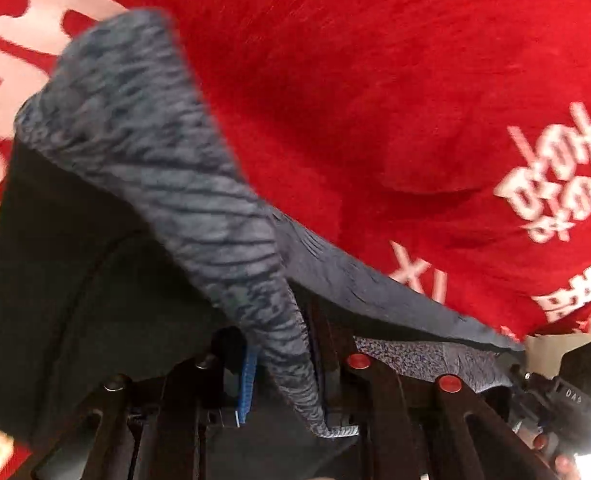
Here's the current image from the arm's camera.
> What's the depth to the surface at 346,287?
212 mm
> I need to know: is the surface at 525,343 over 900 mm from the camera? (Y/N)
N
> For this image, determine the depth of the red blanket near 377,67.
138 mm
